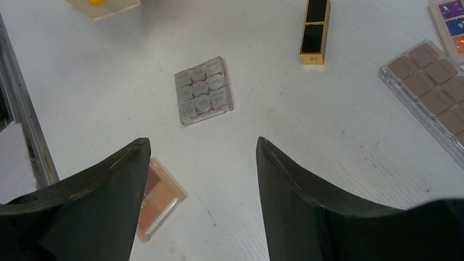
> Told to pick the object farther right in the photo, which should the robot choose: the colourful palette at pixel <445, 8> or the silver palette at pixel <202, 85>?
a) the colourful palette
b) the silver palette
a) the colourful palette
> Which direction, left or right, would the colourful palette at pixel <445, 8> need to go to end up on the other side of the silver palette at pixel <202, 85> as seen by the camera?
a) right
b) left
b) left
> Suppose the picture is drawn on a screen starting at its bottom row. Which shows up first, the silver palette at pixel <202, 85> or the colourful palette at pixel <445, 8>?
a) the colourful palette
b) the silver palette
b) the silver palette
